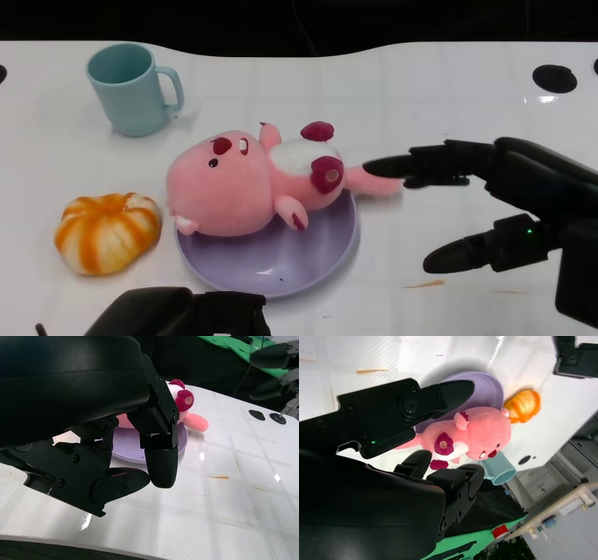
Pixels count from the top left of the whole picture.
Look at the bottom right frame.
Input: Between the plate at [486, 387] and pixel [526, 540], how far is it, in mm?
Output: About 2665 mm
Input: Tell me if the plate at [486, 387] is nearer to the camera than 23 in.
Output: Yes
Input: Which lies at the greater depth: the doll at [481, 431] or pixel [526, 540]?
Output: Pixel [526, 540]
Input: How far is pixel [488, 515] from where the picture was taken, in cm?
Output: About 101.4 cm
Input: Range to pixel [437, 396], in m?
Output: About 0.091 m
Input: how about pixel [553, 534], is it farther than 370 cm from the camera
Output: No
